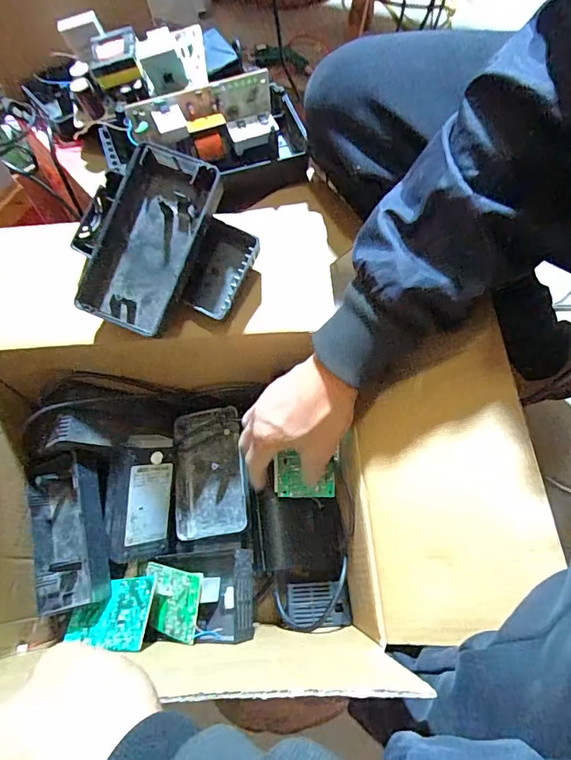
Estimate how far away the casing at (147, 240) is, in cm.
42.7
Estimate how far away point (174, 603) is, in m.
0.478
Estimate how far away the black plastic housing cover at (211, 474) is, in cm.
55.3
